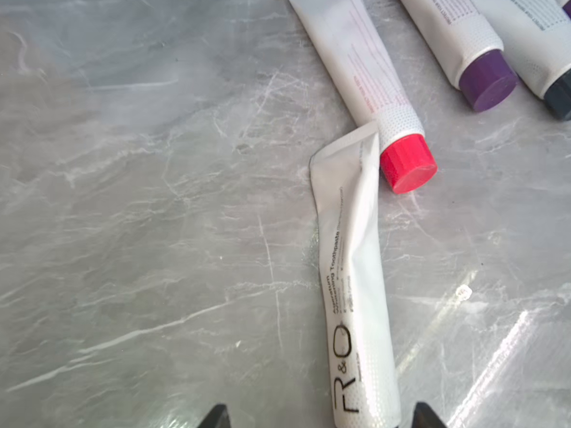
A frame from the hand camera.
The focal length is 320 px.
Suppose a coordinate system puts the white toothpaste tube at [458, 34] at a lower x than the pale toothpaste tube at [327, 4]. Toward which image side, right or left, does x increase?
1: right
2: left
2: left
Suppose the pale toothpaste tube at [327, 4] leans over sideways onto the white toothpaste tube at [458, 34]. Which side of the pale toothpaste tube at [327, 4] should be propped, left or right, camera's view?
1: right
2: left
1: right
